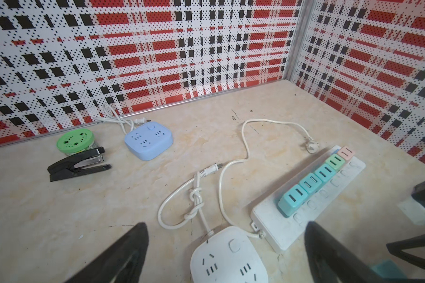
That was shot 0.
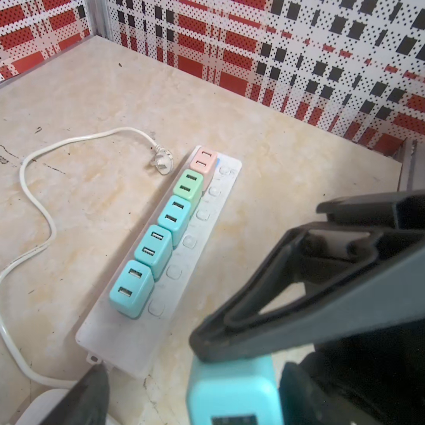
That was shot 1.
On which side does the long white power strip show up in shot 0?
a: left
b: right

b

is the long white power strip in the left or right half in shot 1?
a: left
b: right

a

